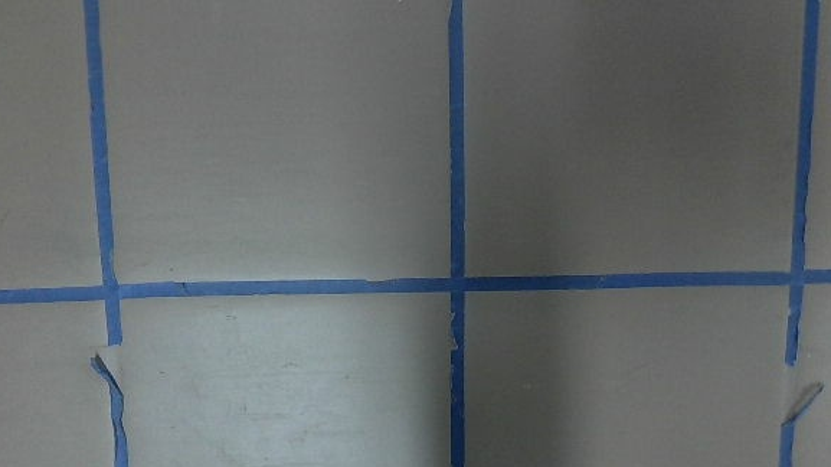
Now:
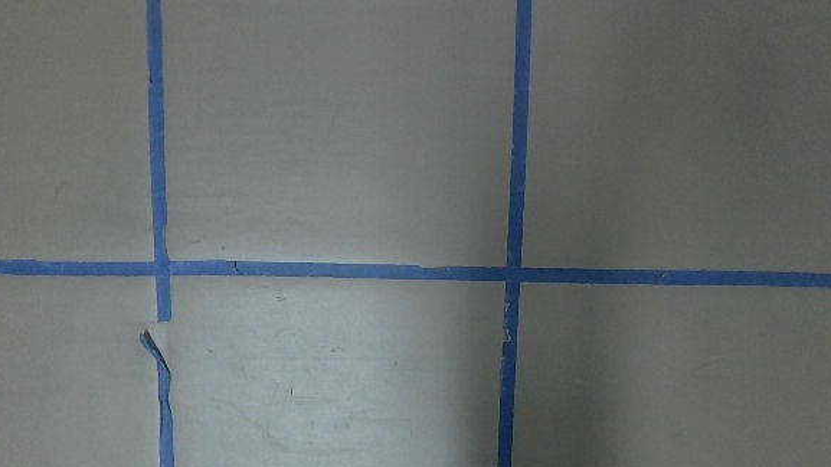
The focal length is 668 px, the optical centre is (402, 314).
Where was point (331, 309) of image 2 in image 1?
[282, 325]
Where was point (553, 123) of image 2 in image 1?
[489, 137]
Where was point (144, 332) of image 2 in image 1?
[95, 356]
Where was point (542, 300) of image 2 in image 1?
[486, 308]
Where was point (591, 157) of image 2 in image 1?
[526, 169]
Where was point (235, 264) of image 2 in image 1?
[184, 285]
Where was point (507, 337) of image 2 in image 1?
[454, 346]
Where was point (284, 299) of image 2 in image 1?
[234, 317]
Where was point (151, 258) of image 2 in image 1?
[100, 283]
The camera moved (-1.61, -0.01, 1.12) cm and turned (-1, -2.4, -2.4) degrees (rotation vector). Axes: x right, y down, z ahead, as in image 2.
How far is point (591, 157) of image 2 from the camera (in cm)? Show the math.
Match in image 1: (526, 169)
Lens distortion: small
With the camera's turn undone = (526, 169) rotated by (1, 2.4, 2.4) degrees = (562, 161)
Disparity in x = 562 - 591 = -29 px
Pixels from centre = 562 - 402 = 160 px
Depth = (focal length * move right - pixels from centre * move ahead) / disparity = (668 * (-1.61) - 160 * 1.12) / (-29) = (-1075.48 - 179.2) / (-29) = -1254.68 / (-29) = 43.3 cm
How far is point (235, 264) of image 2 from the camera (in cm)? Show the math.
Match in image 1: (184, 285)
Lens distortion: small
With the camera's turn undone = (184, 285) rotated by (1, 2.4, 2.4) degrees = (216, 265)
Disparity in x = 216 - 235 = -19 px
Pixels from centre = 216 - 402 = -186 px
Depth = (focal length * move right - pixels from centre * move ahead) / disparity = (668 * (-1.61) - (-186) * 1.12) / (-19) = (-1075.48 - (-208.32)) / (-19) = -867.16 / (-19) = 45.6 cm
